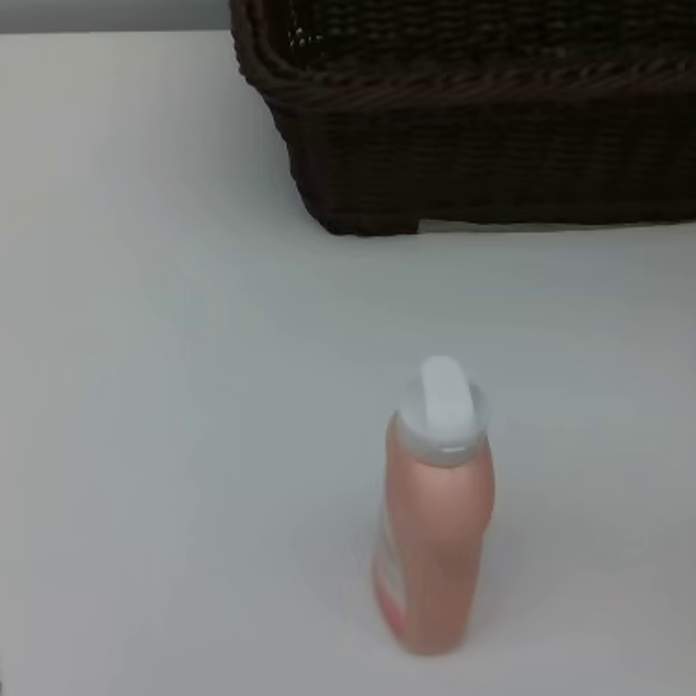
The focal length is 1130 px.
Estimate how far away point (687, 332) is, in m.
0.51
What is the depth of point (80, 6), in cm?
65.3
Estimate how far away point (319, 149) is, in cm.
48.0
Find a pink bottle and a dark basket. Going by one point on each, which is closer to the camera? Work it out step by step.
Pink bottle: pixel (436, 514), depth ≈ 34.1 cm
Dark basket: pixel (445, 79), depth ≈ 45.1 cm
Compare the depths: 34.1 < 45.1
Closer: pink bottle
